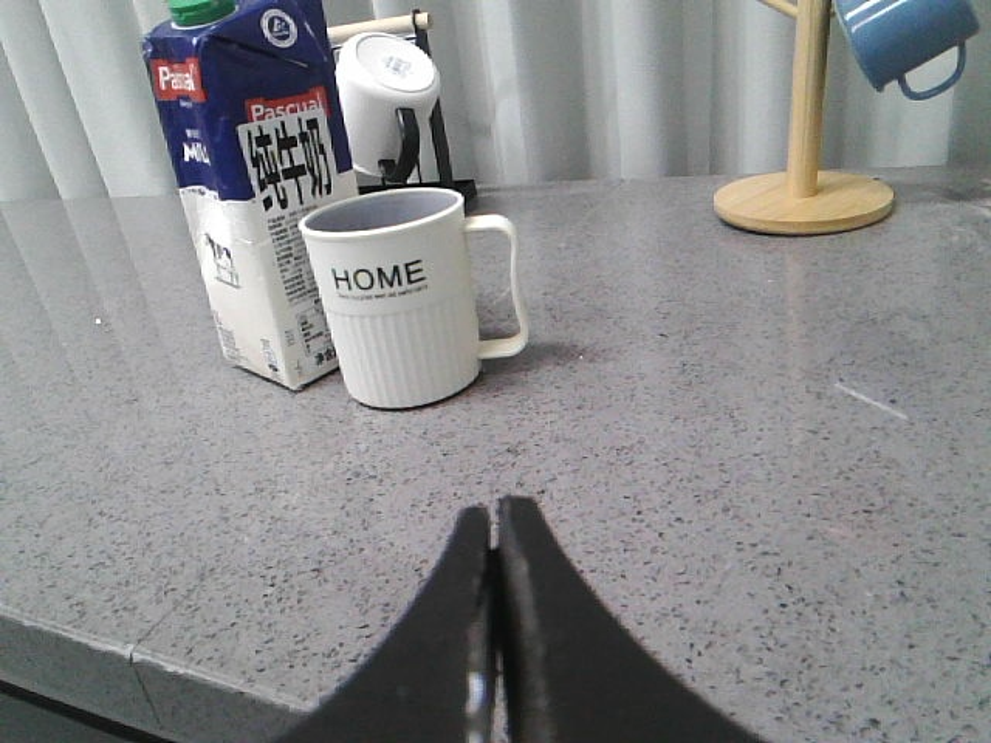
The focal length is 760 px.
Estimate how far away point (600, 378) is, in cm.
39.5
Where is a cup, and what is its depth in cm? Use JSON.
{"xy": [387, 251], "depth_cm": 34.8}
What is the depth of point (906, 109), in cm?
68.5
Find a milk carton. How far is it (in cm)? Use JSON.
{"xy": [239, 70], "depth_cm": 36.0}
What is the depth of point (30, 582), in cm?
30.8
